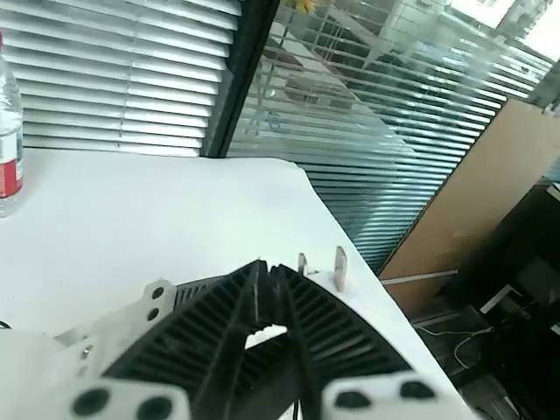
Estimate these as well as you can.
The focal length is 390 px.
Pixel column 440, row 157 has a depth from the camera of 108.4 cm.
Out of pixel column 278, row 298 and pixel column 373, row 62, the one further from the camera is pixel column 373, row 62.
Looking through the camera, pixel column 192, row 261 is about 55.7 cm away.
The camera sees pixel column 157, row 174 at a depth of 67.5 cm.
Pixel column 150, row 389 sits 7.5 cm from the camera.
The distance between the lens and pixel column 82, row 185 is 58.9 cm.
